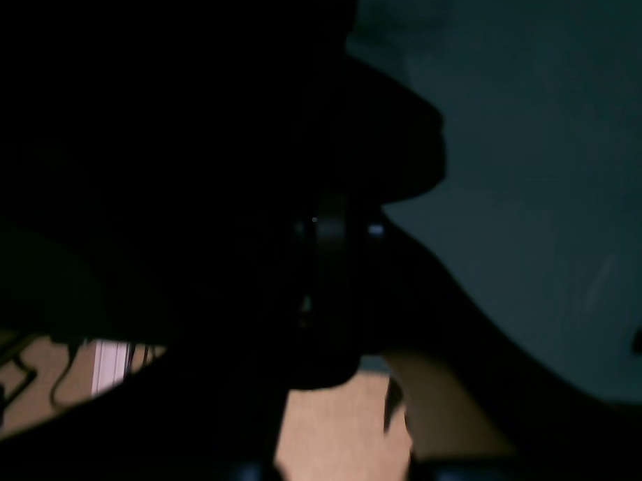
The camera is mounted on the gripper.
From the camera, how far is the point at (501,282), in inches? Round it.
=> 8in
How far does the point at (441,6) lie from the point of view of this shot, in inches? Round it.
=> 7in
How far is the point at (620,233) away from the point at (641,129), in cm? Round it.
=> 6cm
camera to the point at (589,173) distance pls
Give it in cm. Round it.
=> 22cm
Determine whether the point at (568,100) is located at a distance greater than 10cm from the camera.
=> yep
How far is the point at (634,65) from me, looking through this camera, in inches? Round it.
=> 8in
